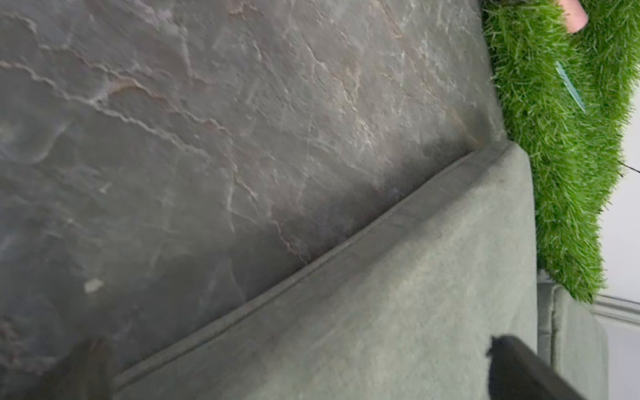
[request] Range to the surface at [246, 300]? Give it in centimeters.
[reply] Depth: 16cm.
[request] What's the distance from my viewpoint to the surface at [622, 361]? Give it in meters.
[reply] 0.84m from the camera.
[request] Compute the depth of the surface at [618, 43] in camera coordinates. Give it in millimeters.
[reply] Looks like 397mm.
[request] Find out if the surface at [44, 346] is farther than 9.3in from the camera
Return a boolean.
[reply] false
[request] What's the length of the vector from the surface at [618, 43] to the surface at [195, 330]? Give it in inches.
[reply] Estimated: 18in.
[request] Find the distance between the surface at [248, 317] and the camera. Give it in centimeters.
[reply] 15cm.
